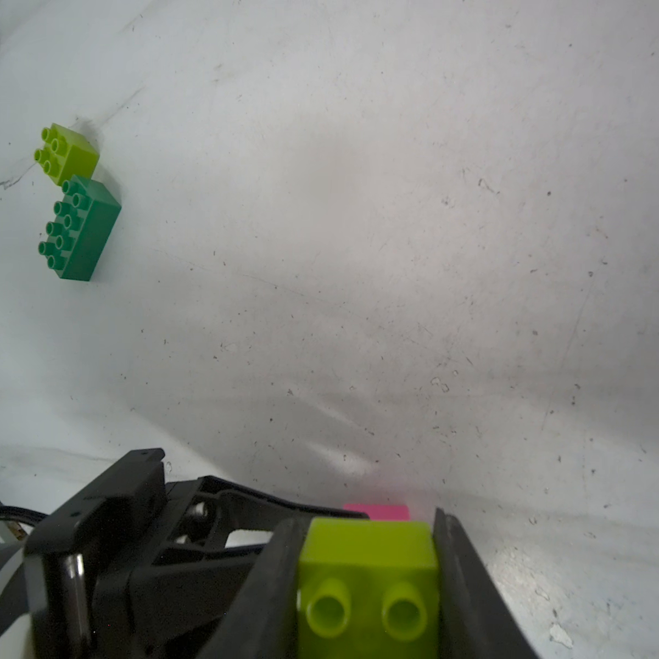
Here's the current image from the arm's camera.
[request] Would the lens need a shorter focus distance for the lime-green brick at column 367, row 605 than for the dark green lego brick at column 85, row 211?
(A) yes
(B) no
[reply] (A)
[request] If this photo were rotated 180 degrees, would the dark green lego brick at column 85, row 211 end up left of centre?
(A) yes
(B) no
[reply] (B)
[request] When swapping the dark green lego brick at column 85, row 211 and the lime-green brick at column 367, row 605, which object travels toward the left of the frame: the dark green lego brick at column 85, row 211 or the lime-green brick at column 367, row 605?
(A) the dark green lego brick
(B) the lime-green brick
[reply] (B)
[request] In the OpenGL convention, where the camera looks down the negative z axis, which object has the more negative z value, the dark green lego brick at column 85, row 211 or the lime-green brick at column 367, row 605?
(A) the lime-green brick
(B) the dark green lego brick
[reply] (B)
